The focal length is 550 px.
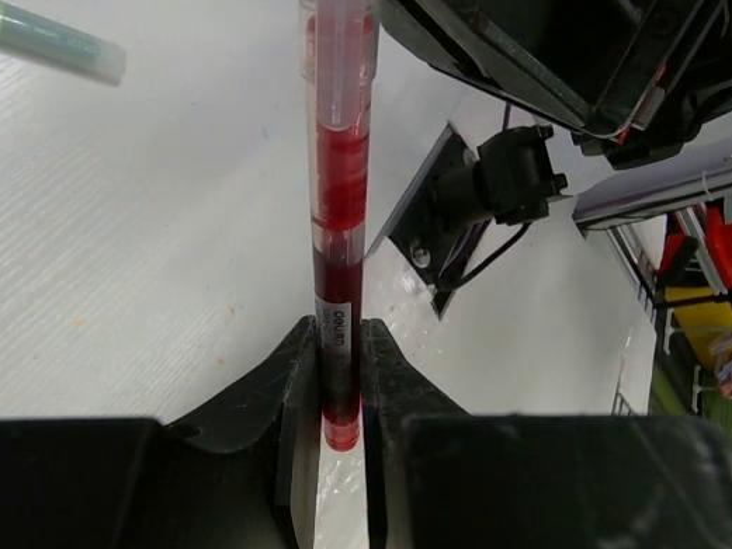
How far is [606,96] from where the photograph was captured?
118 mm

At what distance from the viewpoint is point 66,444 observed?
3.4 cm

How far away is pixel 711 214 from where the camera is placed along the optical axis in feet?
4.320

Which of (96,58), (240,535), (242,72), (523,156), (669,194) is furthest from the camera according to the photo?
(669,194)

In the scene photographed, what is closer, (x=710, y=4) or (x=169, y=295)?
(x=710, y=4)

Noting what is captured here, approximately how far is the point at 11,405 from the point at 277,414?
0.922ft

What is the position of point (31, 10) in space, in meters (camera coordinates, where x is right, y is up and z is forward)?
(-0.211, 0.166, 0.339)

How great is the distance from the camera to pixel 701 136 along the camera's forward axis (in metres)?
0.440

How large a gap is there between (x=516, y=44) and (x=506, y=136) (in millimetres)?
418

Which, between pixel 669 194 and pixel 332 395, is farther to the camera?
pixel 669 194

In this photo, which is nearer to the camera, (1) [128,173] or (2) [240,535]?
(2) [240,535]

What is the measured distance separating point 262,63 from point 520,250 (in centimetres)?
41.7

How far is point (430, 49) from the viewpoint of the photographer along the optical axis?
0.392ft

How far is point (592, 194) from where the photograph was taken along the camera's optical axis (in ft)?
2.802

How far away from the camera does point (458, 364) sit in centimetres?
58.6

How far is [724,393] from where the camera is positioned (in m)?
3.195

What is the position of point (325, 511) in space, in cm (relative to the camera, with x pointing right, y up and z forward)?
(-3.2, -18.4, 42.7)

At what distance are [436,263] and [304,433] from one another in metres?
0.494

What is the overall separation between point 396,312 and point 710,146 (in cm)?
52.4

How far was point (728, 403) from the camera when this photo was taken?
3285 mm

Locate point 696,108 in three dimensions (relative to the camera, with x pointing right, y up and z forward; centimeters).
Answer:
(14.7, 7.4, 24.2)

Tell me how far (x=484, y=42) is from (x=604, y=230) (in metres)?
0.932

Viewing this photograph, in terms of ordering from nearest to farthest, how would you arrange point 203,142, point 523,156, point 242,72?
point 203,142
point 242,72
point 523,156
